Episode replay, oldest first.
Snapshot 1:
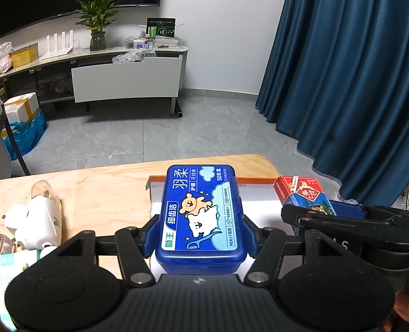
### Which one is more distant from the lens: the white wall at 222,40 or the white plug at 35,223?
Probably the white wall.

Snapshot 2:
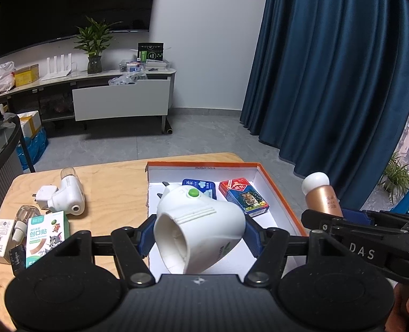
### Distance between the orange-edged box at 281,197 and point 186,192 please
Roughly 25.6 cm.

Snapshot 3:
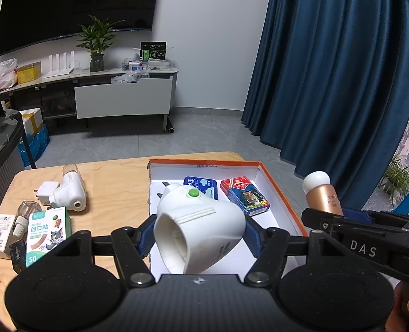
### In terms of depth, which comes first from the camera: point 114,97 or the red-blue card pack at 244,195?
I'd say the red-blue card pack at 244,195.

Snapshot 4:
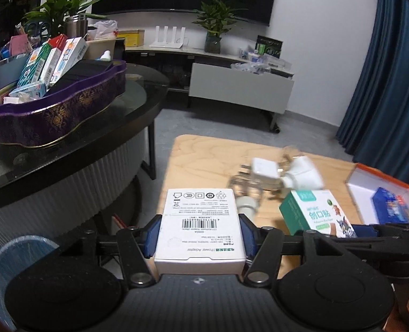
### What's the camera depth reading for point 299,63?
Looks like 132.9 cm.

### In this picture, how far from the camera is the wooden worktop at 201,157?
Looks like 32.3 cm.

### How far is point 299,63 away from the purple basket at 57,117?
roughly 167.4 cm

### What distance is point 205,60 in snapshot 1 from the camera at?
Roughly 140.3 cm from the viewpoint.

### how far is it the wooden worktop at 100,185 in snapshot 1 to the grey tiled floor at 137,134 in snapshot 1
The distance is about 84.2 cm.

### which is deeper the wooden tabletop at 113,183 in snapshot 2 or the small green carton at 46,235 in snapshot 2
the wooden tabletop

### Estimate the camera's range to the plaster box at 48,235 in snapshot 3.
Depth: 19.7 cm.

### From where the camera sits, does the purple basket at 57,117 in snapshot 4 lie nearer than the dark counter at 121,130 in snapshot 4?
Yep

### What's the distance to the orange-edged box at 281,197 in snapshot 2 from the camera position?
33.2 cm from the camera.

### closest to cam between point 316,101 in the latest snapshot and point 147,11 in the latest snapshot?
Point 147,11 in the latest snapshot is closest.

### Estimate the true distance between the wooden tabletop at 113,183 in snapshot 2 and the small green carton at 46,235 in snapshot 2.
roughly 17.6 cm

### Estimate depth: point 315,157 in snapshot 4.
Depth: 38.3 cm.

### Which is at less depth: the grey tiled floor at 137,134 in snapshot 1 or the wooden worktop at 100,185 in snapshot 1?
The wooden worktop, by the look of it.

